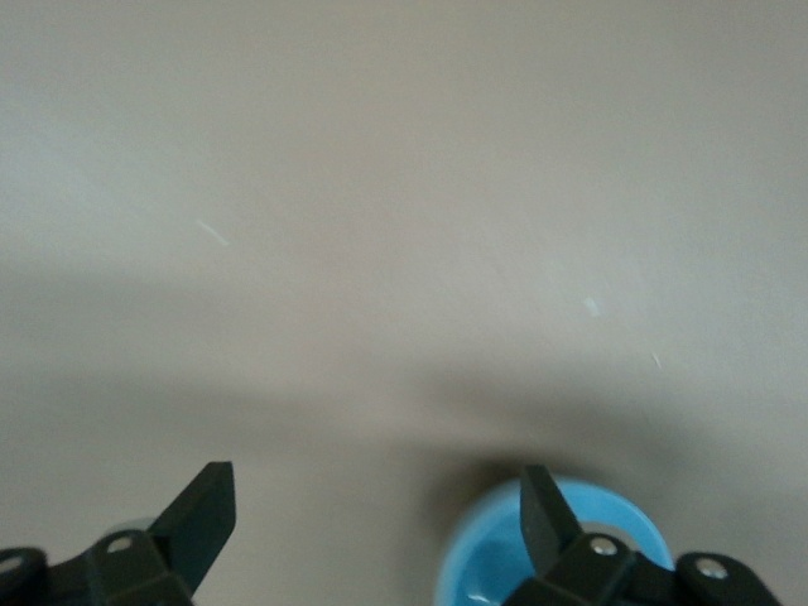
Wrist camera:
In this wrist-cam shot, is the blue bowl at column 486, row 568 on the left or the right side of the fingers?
right
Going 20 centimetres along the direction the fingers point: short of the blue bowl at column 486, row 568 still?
No.
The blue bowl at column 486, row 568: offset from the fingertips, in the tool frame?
5.6 centimetres right, 9.8 centimetres down, 10.9 centimetres forward.
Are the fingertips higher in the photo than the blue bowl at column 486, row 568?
Yes.
